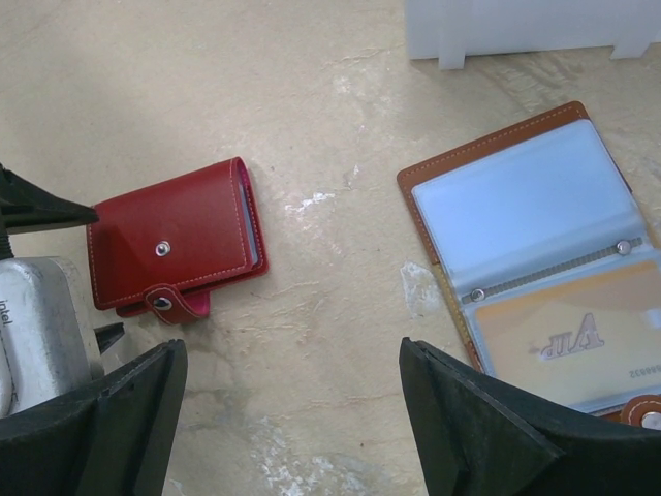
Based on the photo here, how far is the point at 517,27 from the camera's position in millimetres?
243

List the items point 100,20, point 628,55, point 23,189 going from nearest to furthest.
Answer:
point 23,189 < point 628,55 < point 100,20

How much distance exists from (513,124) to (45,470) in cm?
26.1

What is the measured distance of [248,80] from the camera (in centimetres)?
30.1

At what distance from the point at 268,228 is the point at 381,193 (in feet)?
0.233

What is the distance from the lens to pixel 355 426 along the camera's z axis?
0.236 meters

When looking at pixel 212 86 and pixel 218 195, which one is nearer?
pixel 218 195

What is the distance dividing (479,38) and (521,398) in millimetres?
223

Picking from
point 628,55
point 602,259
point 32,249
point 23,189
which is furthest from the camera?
point 32,249

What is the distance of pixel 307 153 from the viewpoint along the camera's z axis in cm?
27.9

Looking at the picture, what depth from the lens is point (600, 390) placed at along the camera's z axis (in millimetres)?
212

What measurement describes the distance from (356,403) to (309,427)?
29 mm

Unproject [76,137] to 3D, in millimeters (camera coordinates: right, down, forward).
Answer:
(-188, -82, 319)

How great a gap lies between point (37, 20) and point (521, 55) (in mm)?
375

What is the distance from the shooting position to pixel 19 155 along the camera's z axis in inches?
12.85

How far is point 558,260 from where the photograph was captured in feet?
0.748

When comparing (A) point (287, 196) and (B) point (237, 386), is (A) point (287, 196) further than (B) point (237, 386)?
Yes

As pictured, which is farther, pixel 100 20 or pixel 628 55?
pixel 100 20

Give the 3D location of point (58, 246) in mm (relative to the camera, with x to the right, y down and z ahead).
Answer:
(-191, -1, 299)

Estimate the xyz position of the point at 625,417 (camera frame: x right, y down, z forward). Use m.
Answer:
(0.122, 0.070, 0.192)

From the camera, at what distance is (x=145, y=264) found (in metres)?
0.258

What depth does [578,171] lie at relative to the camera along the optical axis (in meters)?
0.235

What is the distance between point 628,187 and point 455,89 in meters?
0.105
